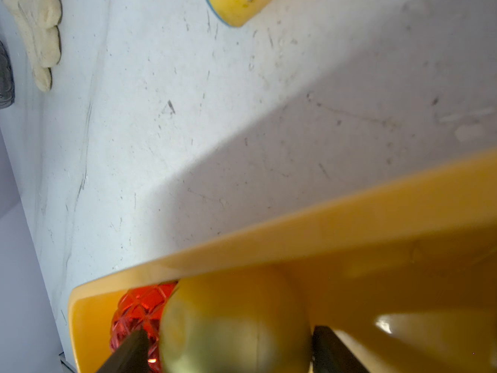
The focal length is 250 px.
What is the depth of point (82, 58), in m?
0.219
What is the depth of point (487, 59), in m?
0.064
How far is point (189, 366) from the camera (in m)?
0.080
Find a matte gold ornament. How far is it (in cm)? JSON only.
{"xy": [235, 348], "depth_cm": 7.7}
